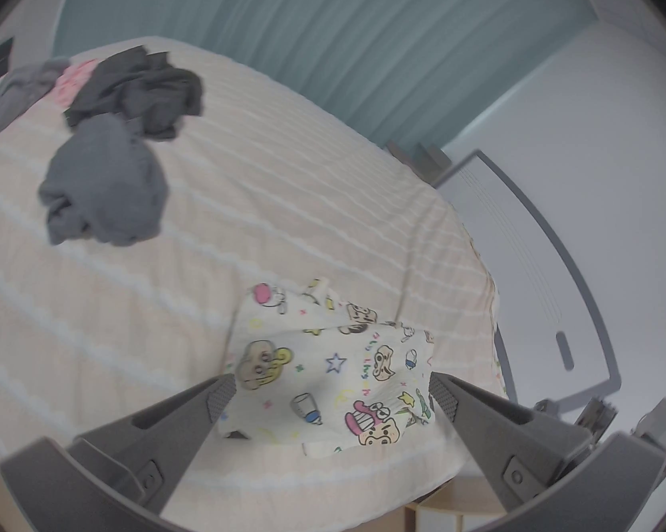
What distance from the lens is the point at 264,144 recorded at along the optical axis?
426 mm

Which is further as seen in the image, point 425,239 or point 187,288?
point 425,239

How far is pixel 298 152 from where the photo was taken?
1.623ft

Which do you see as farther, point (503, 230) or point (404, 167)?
point (404, 167)

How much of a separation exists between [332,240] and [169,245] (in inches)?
10.26

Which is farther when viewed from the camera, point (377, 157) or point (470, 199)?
point (470, 199)

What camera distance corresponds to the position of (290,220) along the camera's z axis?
34.1 centimetres

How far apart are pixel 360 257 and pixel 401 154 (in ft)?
4.413

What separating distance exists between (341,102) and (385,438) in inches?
64.59

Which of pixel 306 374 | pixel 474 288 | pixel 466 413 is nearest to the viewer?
pixel 466 413

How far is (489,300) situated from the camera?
0.618 m

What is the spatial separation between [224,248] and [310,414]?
0.213 metres

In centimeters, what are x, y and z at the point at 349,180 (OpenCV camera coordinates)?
(4.9, -25.3, 58.5)

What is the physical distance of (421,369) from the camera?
0.286m

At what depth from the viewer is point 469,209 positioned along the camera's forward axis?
41.91 inches

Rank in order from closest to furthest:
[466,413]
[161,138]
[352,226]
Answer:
[466,413] → [161,138] → [352,226]

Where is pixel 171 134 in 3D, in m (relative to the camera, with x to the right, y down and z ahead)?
(-0.283, -0.235, 0.271)

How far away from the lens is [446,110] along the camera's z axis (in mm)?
1197

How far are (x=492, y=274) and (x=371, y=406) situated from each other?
0.988 m

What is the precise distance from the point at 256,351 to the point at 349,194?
45.9 centimetres

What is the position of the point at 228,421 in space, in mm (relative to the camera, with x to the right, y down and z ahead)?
(-93, 138, 143)

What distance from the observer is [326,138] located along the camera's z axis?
68.6 cm

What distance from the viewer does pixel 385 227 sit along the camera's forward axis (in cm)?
55.0
